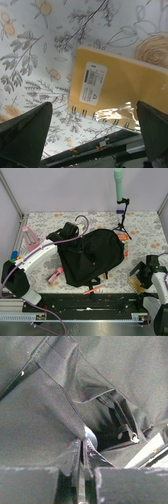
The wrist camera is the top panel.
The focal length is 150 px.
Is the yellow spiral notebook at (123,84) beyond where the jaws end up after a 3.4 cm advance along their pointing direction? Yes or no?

No.

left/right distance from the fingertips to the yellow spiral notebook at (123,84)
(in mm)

29 mm right.

